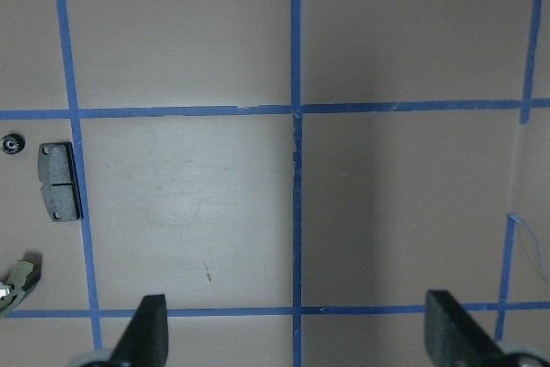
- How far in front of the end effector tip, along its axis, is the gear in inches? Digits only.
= 12.0
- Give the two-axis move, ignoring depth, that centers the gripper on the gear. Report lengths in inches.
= left: 11.3 / up: 1.2
